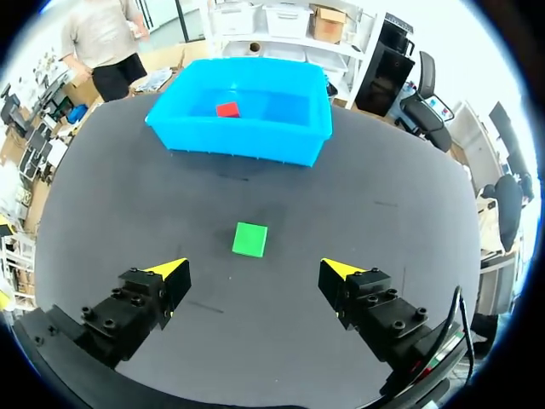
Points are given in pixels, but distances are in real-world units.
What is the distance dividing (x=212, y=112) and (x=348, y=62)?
154.0 centimetres

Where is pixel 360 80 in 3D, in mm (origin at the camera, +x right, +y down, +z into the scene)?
(721, -874, 967)

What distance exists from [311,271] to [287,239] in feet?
0.146

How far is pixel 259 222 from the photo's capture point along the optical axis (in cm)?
20.1

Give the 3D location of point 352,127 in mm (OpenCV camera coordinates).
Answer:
(151, -120, 258)

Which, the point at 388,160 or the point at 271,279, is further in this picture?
the point at 388,160

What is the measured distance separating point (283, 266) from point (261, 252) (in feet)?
0.126

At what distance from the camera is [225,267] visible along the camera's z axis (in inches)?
7.17

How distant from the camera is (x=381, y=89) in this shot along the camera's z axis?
3.470 feet

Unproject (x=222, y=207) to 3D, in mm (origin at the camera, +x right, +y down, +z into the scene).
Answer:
(-47, 10, 208)

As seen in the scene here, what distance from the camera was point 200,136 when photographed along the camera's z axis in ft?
0.664

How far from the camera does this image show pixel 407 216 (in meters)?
0.200

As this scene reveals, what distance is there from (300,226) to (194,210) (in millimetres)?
125

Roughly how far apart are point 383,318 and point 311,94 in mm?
320

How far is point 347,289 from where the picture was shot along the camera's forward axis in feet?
0.237

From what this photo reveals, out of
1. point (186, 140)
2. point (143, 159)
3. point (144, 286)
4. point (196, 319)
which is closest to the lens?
point (144, 286)

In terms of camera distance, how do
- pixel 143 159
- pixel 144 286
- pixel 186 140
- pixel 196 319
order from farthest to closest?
pixel 143 159 → pixel 186 140 → pixel 196 319 → pixel 144 286

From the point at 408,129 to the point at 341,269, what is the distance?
1.789 m

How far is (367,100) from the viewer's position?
4.070 feet

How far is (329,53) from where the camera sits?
3.426ft

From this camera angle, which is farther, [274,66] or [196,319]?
[274,66]

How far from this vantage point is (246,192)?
0.214 m

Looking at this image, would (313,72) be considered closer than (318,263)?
No
